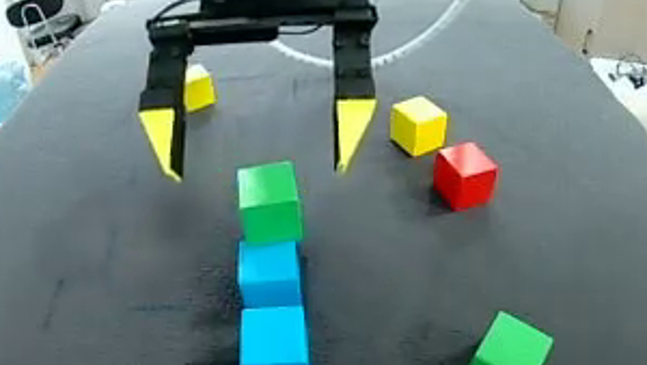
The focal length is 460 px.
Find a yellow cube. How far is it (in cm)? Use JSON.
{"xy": [415, 117], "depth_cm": 31.9}
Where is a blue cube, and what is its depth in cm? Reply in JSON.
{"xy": [272, 331], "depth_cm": 20.8}
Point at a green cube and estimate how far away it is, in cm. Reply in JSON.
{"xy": [512, 355], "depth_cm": 19.5}
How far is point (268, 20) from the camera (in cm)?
24.1
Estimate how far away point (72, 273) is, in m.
0.270
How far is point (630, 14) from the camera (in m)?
1.507
